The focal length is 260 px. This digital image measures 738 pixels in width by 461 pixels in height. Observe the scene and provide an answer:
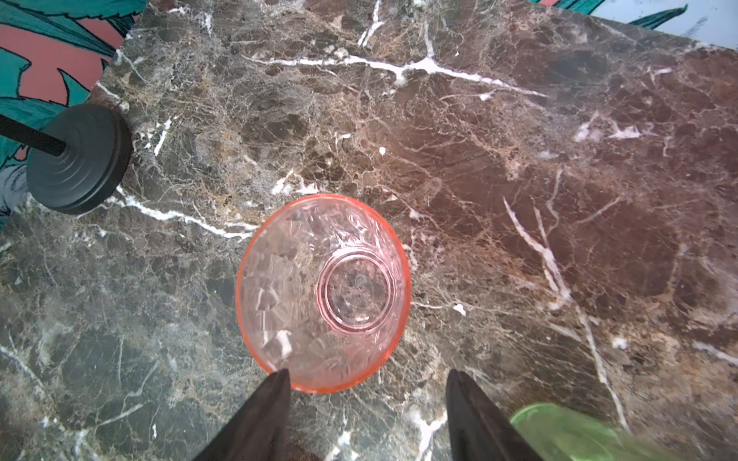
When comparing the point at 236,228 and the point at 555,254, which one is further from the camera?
the point at 236,228

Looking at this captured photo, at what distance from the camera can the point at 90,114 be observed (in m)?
0.274

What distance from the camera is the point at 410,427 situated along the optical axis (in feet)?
0.596

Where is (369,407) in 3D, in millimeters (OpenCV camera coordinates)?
(3, 115, 189)

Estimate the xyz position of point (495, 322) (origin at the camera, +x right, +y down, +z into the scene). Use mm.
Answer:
(92, 56, 185)

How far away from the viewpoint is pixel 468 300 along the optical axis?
0.626ft

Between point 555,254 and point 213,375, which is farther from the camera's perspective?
point 213,375

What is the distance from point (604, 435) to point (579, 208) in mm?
139

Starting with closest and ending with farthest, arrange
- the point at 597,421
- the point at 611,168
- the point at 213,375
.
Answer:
the point at 597,421
the point at 611,168
the point at 213,375

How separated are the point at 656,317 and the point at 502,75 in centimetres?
19.9

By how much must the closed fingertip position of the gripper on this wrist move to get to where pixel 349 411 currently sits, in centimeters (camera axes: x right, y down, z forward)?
(-1.1, 6.8, 9.6)

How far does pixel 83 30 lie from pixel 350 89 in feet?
1.192

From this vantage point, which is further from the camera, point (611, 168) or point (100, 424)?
point (100, 424)

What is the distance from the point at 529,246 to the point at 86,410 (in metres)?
0.393

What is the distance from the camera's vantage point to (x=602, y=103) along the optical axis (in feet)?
0.658

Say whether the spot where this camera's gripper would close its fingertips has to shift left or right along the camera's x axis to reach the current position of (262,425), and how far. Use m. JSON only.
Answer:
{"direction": "left", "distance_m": 0.028}

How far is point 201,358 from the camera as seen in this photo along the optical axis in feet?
0.715

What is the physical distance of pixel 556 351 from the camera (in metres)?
0.175

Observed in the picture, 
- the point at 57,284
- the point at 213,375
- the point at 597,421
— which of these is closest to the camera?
the point at 597,421

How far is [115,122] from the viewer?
0.890ft

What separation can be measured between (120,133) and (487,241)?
370mm

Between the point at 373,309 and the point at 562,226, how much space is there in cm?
15.1

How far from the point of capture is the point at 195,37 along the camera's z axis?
29.1cm

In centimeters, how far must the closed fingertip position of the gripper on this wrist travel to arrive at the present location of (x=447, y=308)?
11.6

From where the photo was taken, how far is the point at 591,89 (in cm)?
20.4

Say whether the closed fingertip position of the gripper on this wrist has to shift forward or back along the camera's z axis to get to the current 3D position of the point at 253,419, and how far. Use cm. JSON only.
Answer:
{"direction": "back", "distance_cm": 2.4}

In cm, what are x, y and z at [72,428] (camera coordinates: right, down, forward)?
(-25.8, 15.5, 22.7)
